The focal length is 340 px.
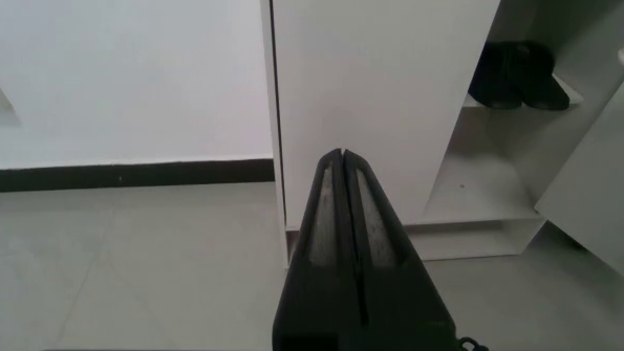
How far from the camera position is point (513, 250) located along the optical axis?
72.7cm

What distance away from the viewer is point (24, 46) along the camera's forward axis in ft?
2.007

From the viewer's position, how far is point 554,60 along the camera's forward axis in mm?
559

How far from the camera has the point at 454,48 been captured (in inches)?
15.20

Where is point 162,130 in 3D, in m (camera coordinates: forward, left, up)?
(0.750, 0.326, 0.098)

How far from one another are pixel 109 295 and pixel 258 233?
0.310 m

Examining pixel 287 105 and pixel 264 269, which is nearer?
pixel 287 105

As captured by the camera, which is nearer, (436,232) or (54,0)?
(54,0)

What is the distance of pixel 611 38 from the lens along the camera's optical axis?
489 mm

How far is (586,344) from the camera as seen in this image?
24.24 inches

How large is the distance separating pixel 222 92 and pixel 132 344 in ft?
1.610

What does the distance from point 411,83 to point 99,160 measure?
0.724 meters

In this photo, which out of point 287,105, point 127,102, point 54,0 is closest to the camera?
point 287,105

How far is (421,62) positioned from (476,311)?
1.668 feet

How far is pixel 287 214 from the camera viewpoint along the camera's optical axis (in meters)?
0.548

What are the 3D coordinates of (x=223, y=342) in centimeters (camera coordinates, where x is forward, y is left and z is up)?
(61.3, 15.7, -29.8)

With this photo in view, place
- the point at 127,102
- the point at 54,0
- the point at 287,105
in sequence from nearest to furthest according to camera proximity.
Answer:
the point at 287,105 → the point at 54,0 → the point at 127,102

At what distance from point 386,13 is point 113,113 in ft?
2.001

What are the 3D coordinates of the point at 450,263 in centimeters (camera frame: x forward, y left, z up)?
(72.2, -29.3, -18.6)

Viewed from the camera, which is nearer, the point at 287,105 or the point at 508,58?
the point at 287,105

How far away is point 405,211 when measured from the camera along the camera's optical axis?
1.905 feet

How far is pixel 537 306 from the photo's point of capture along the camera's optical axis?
2.173ft

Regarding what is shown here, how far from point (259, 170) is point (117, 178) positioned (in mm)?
338
